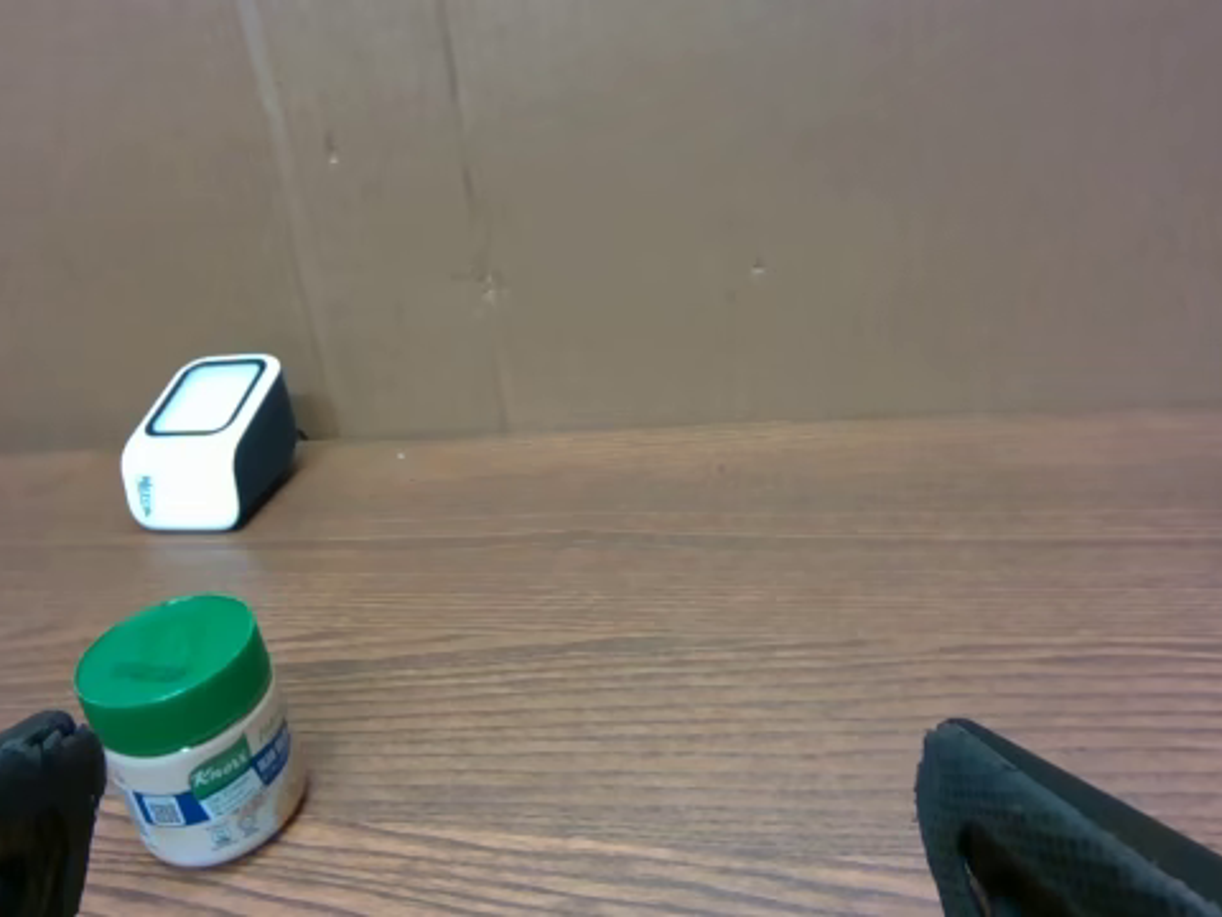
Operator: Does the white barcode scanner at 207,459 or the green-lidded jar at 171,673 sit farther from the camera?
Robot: the white barcode scanner
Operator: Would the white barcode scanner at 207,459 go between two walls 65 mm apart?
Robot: no
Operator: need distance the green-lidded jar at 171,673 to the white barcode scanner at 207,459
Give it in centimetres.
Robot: 28.8 cm
